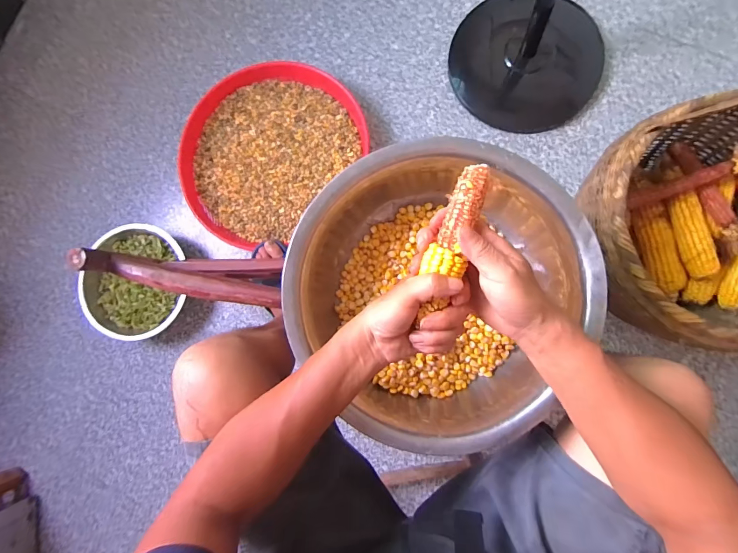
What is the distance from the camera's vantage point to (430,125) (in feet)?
3.005

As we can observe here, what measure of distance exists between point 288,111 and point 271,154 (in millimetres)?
120

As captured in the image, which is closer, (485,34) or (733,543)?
(733,543)

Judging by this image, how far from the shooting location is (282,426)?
34.0 centimetres

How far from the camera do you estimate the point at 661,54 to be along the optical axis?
0.867 meters

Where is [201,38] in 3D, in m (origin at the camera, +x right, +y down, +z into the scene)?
(-0.458, -0.651, 0.993)

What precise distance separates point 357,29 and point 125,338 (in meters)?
0.982

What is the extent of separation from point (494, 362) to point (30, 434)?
111.0 centimetres

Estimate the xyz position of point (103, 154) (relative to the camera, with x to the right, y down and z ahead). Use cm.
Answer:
(-71.9, -33.2, 98.4)

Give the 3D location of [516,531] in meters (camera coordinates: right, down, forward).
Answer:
(0.170, 0.292, 0.416)

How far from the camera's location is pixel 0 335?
0.925 metres

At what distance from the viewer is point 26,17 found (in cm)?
106.2

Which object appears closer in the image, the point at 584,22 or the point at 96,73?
the point at 584,22

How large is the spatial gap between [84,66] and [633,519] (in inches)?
59.01

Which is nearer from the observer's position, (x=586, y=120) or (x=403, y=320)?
(x=403, y=320)

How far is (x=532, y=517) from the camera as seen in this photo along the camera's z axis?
1.358 feet

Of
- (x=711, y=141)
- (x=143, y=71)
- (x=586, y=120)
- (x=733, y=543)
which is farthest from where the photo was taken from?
(x=143, y=71)

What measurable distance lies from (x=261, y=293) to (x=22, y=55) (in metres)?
1.179

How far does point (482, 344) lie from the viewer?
1.582 ft

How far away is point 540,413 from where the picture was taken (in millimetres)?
389

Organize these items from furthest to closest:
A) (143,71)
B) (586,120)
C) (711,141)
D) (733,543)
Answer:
(143,71) → (586,120) → (711,141) → (733,543)

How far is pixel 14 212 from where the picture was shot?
39.12 inches

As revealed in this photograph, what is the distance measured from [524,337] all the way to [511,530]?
242 mm
